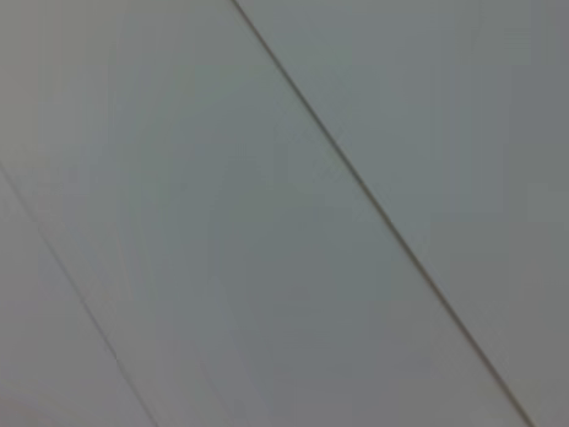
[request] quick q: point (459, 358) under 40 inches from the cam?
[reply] Yep
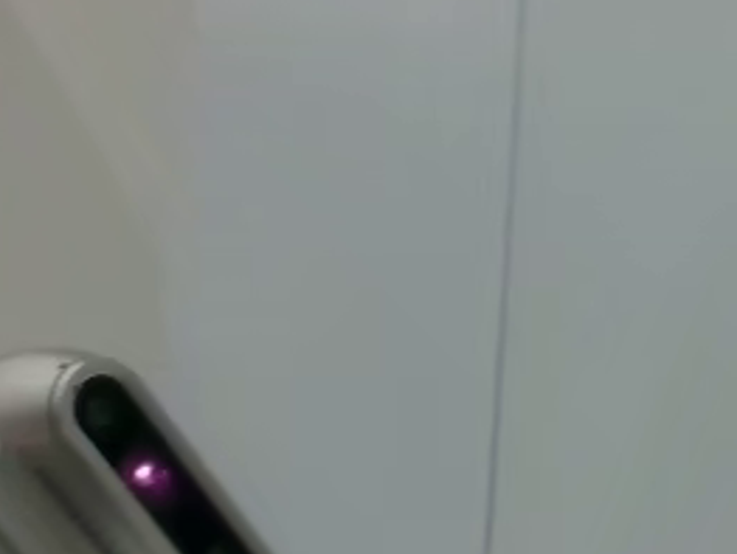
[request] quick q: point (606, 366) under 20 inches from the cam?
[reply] Nope
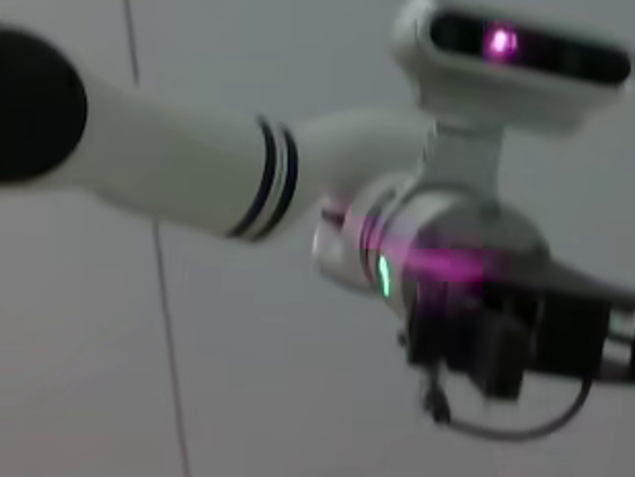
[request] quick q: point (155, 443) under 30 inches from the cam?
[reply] Nope
